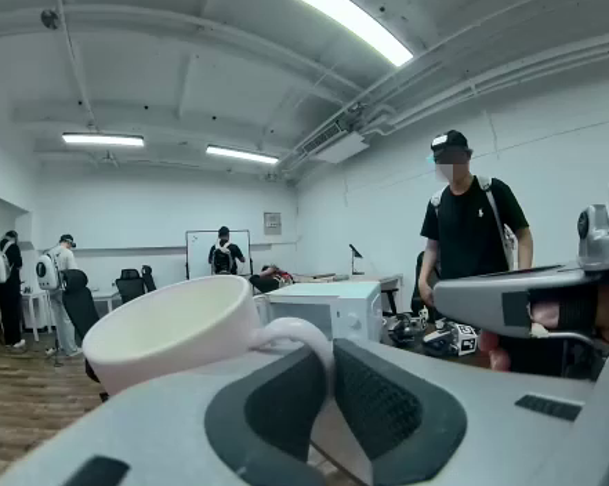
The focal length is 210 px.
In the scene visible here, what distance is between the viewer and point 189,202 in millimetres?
4082

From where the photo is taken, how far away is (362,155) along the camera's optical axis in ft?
11.793

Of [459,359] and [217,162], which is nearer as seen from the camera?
[459,359]

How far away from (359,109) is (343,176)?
1.829 metres

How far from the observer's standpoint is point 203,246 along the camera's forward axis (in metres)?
3.851

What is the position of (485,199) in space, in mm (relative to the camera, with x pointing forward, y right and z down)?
(741, 823, -198)

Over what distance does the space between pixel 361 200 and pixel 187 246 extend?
333.9cm

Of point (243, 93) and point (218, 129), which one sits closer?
point (243, 93)

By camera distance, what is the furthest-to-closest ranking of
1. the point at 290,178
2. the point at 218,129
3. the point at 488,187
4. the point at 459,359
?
the point at 290,178 > the point at 218,129 > the point at 488,187 > the point at 459,359

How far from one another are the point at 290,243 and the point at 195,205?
240.6 centimetres

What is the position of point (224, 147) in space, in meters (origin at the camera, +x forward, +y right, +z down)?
(3.067, -1.292, -1.510)

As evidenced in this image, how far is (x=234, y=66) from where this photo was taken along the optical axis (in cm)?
213.5

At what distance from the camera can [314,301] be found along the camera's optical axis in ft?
2.520

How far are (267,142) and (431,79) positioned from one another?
2.969m

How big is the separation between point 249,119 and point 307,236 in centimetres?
286.8

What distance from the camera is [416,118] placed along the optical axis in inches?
88.51

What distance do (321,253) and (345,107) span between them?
3.032 m

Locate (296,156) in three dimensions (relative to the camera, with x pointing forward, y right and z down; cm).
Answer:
(439.0, -20.4, -189.8)

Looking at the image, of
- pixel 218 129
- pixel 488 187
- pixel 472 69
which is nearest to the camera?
pixel 488 187

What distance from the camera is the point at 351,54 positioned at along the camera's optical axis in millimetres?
2019

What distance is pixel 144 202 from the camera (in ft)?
11.715

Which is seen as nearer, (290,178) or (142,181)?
(142,181)

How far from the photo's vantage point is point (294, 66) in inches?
88.39
